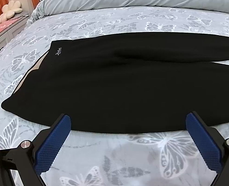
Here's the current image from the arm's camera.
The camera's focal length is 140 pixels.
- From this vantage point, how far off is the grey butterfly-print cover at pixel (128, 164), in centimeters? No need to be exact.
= 19
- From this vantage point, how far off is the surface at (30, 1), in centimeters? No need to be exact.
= 144
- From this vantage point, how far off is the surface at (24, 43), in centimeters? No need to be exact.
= 60
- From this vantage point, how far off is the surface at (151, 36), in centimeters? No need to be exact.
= 42
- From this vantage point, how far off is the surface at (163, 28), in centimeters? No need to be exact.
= 50
